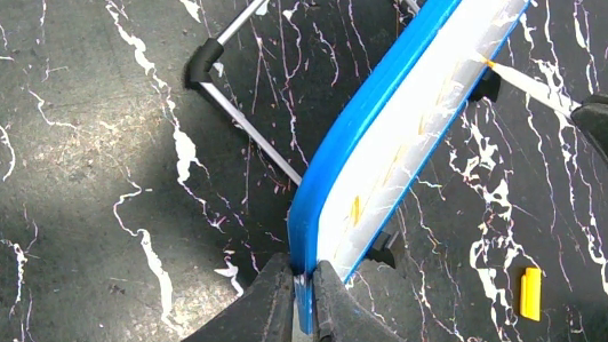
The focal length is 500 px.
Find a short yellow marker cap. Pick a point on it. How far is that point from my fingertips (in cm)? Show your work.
Where the fingertips would meet: at (300, 265), depth ≈ 14.9 cm
Short yellow marker cap: at (530, 280), depth ≈ 39.5 cm
Ahead = object depth − fingertip depth = 39.5 − 14.9 = 24.6 cm
Right of the fingertips ≈ 18.1 cm
Down from the fingertips ≈ 4.2 cm
Total distance = √(ahead² + right² + down²) = √(24.6² + 18.1² + 4.2²) = 30.8 cm
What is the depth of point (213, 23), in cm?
27.6
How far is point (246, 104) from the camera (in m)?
0.285
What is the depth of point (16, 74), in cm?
23.0
